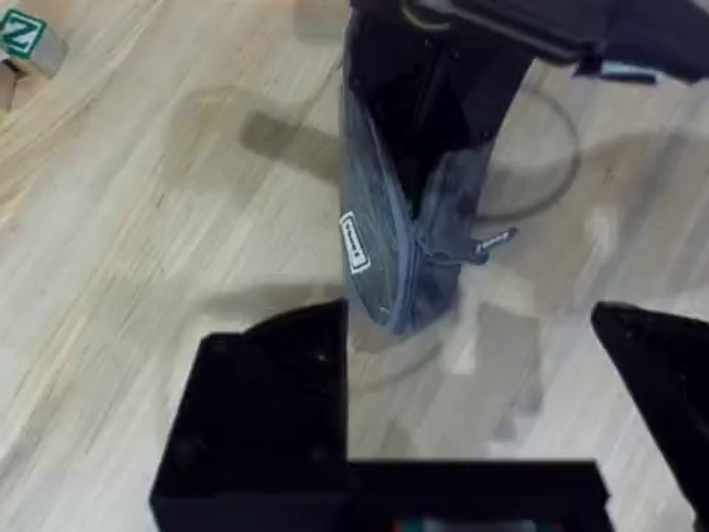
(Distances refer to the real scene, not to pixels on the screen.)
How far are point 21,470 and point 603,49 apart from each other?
15.92 inches

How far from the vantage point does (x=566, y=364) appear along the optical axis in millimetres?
377

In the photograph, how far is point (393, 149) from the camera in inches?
12.25

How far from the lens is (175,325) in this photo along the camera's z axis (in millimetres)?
370

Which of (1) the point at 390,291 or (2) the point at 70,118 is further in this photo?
(2) the point at 70,118

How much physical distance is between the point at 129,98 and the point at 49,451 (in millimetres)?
251

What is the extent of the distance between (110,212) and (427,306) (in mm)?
232

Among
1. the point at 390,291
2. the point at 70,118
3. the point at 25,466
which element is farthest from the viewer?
the point at 70,118

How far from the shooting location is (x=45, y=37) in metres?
0.369

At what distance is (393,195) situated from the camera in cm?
29.7

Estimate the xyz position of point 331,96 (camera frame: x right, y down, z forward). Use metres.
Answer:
(-0.017, -0.125, 0.398)

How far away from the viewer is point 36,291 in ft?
1.213

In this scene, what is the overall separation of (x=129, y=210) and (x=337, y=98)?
170mm

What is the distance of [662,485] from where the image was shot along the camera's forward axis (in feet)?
1.207

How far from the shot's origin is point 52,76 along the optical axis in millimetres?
390

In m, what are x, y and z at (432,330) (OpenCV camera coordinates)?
(0.054, 0.045, 0.376)

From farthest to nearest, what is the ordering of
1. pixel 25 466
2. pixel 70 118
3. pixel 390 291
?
1. pixel 70 118
2. pixel 25 466
3. pixel 390 291

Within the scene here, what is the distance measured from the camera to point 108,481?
354mm

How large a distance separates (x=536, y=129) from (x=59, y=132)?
34.7 cm

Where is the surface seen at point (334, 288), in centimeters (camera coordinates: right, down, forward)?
(-1.4, 1.6, 37.8)

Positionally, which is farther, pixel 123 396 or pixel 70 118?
pixel 70 118

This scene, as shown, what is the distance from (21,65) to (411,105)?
281 millimetres

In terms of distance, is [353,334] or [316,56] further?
[316,56]
